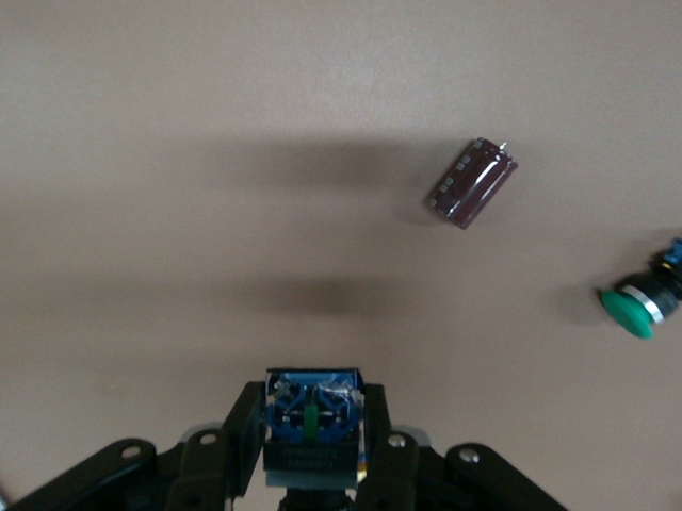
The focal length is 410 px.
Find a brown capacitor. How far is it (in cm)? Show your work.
Location: (472, 183)
Edges: (441, 217), (500, 146)
Size in pixels = sqrt((500 - 441)^2 + (217 - 146)^2) = 92 px
Real size ≈ 5.4 cm
Depth = focal length * real size / size in pixels = 410 * 5.4 / 92 = 24.1 cm
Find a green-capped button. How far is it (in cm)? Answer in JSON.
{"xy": [634, 309], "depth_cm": 26.8}
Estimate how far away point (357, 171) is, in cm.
27.5
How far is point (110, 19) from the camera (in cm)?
25.3
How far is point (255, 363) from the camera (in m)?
0.324
